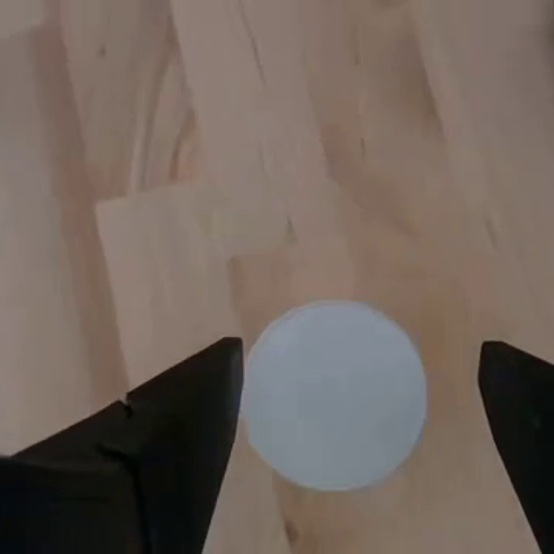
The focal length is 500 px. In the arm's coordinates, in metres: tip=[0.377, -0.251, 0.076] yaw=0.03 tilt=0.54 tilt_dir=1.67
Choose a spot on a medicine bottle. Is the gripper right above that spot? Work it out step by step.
Medicine bottle: at (334, 394)
Going straight down, the gripper lands at: (368, 370)
Error right in the image: about -0.008 m
Error up in the image: about -0.006 m
Image right, in the arm's axes = (cos(yaw), sin(yaw)) = (cos(0.03), sin(0.03)) = (1.000, 0.030)
Image up, in the arm's axes = (-sin(yaw), cos(yaw)) = (-0.030, 1.000)
Move = error right * image right + error up * image up = -0.008 * (1.000, 0.030) + (-0.006) * (-0.030, 1.000) = (-0.008, -0.006) m
Target = tip + move = (0.377, -0.251) + (-0.008, -0.006) = (0.369, -0.257) m
Length of the move = sqrt((-0.008)^2 + (-0.006)^2) = 0.010 m
Lined up (within 0.02 m)? 0.010 < 0.02, so yes
